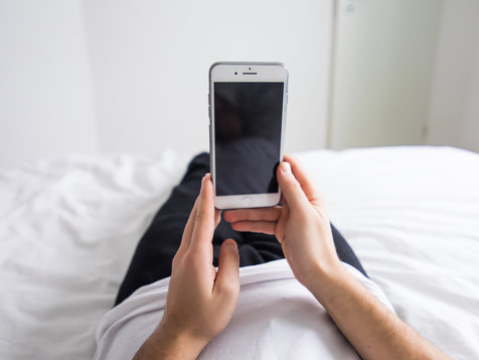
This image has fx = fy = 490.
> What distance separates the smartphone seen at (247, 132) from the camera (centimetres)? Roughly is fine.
51 centimetres
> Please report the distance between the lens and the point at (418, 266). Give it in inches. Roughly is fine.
23 inches
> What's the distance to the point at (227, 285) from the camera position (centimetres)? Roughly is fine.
42 centimetres
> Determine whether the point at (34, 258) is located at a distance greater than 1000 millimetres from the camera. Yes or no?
no
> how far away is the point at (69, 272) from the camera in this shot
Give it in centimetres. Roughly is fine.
65 centimetres
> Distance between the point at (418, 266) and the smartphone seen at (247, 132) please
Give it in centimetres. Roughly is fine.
27 centimetres
